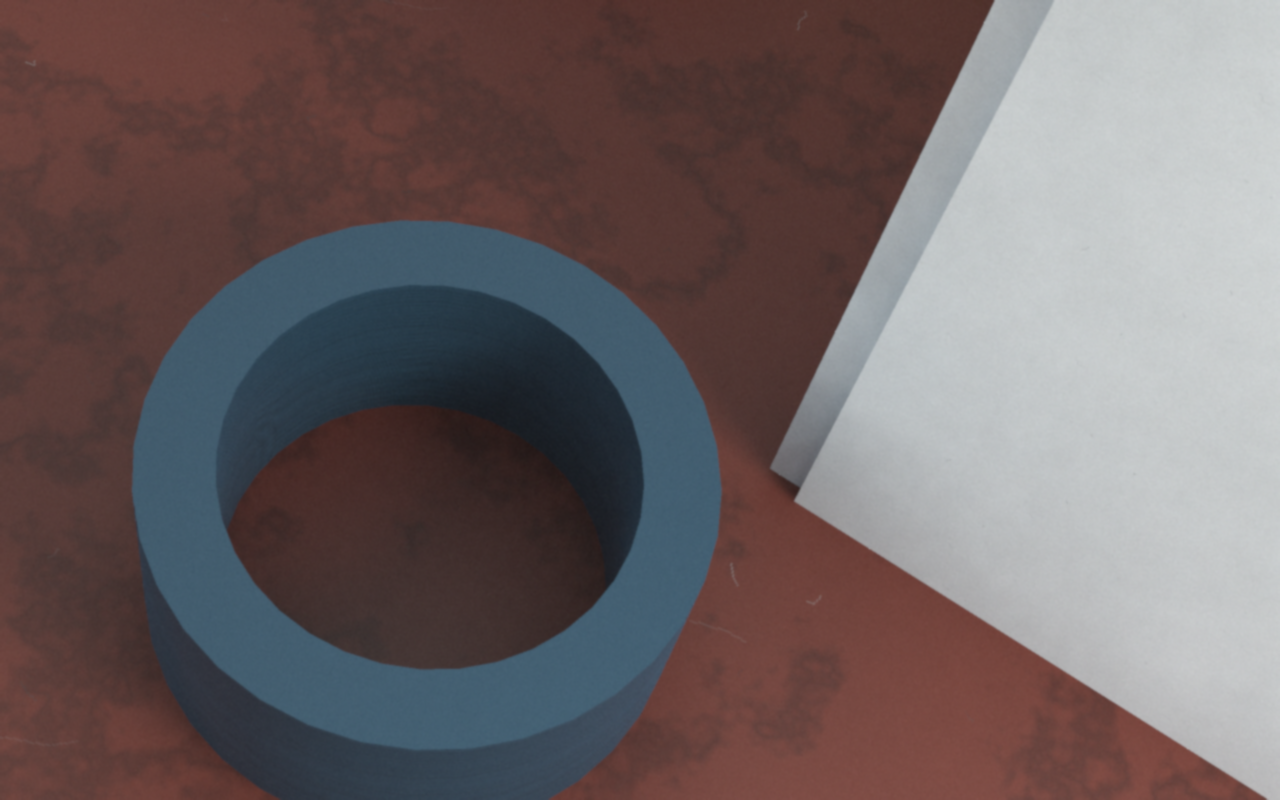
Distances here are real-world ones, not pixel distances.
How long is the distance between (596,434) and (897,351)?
0.209ft

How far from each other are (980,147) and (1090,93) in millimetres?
25

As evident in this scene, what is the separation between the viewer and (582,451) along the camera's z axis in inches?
16.51

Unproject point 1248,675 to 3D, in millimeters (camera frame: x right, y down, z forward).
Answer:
(114, 51, 396)

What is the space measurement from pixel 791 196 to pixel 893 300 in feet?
0.344

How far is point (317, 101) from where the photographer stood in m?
0.468

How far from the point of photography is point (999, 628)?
433 millimetres

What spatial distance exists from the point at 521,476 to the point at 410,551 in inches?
1.12

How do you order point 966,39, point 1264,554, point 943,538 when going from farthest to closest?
point 966,39 → point 943,538 → point 1264,554

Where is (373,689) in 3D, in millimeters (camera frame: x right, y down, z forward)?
(-45, 49, 356)

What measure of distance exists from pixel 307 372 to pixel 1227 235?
0.179 meters

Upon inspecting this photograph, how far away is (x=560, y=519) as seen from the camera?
1.408 feet

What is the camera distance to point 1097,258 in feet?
1.089

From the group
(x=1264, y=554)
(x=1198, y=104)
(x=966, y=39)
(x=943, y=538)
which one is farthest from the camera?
(x=966, y=39)

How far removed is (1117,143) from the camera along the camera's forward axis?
1.019 ft

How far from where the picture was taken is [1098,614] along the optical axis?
408 millimetres

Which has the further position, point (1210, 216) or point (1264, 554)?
point (1264, 554)

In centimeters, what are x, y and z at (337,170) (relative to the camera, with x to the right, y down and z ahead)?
(-6.6, -5.0, 46.0)

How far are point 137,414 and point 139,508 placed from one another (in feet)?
0.212

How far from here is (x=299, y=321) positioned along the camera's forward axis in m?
0.386

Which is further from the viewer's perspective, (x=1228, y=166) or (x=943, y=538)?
(x=943, y=538)

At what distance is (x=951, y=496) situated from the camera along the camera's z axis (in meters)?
0.406
